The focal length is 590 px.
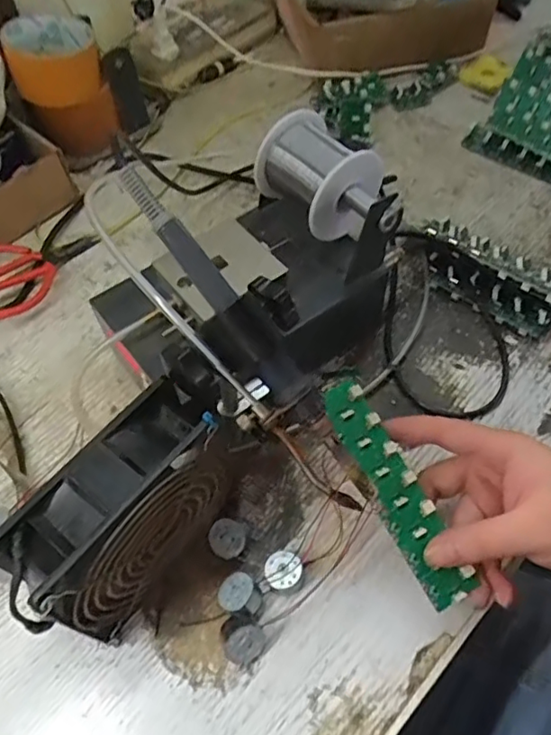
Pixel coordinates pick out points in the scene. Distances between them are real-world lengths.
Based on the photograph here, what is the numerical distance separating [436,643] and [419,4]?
57.5 centimetres

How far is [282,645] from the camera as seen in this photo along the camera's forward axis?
0.346 meters

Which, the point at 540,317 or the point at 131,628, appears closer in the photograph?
the point at 131,628

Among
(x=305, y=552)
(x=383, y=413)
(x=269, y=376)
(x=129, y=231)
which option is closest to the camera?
(x=269, y=376)

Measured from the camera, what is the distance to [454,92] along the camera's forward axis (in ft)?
1.991

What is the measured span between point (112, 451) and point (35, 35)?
0.462 meters

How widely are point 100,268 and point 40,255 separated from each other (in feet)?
0.173

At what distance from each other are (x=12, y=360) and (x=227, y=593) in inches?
10.00

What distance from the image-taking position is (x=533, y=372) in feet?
1.431

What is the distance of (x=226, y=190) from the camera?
21.69 inches

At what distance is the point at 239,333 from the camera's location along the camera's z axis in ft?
0.944

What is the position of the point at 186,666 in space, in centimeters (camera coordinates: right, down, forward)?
(-5.2, 17.4, 34.2)

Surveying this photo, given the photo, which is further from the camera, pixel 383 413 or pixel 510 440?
pixel 383 413

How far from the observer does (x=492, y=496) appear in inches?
13.59

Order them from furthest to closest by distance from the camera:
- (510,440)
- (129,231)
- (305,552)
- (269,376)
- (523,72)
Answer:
(523,72), (129,231), (305,552), (510,440), (269,376)

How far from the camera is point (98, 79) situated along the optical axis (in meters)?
0.550

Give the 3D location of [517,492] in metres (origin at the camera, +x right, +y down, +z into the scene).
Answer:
(0.134, 0.069, 0.325)

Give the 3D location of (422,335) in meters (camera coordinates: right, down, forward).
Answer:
(0.116, -0.025, 0.461)

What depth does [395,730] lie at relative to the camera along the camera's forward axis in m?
0.321

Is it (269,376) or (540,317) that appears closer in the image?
(269,376)

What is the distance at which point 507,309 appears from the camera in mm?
455

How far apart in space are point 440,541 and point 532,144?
396 millimetres

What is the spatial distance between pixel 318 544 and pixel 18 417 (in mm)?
240
